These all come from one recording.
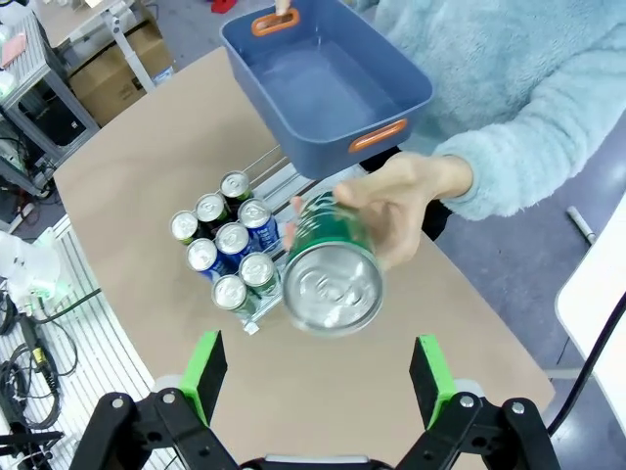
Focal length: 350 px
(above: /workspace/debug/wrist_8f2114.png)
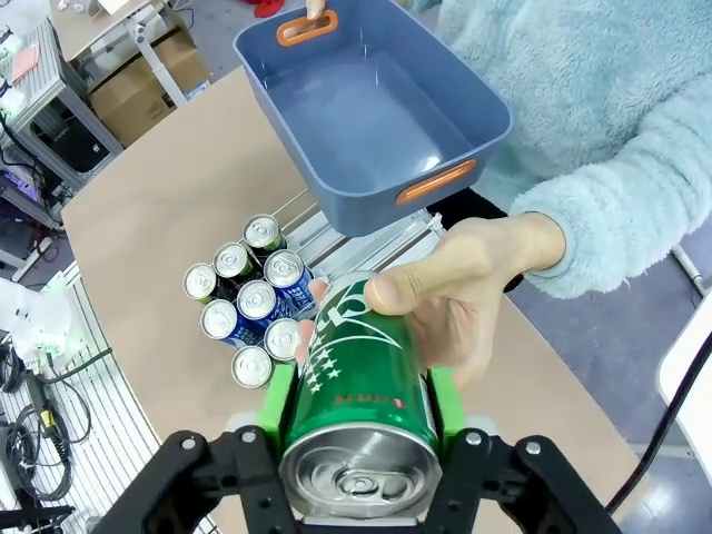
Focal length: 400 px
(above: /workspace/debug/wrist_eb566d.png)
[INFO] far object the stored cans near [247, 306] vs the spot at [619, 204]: stored cans near [247, 306]
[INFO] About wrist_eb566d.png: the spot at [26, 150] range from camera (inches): 62
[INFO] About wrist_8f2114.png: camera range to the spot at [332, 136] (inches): 18
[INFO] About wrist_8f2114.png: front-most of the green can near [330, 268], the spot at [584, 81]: green can near [330, 268]
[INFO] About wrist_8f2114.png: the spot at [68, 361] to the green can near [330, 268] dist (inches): 35
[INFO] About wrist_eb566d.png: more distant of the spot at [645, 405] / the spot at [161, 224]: spot at [645, 405]
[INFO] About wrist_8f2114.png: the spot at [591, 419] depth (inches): 50
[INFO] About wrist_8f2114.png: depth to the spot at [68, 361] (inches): 29
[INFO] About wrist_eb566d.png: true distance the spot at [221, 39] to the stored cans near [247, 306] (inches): 91
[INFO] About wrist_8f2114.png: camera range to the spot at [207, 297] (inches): 26
